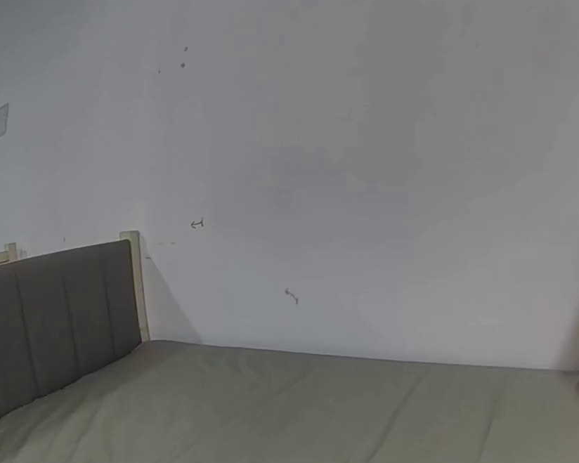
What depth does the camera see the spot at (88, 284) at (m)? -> approximately 1.180m
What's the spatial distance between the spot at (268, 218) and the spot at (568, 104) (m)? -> approximately 0.928m
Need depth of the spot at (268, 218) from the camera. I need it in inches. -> approximately 48.7in
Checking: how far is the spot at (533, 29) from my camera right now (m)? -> approximately 0.915m
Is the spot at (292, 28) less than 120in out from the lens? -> yep
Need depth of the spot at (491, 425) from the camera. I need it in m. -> approximately 0.650m
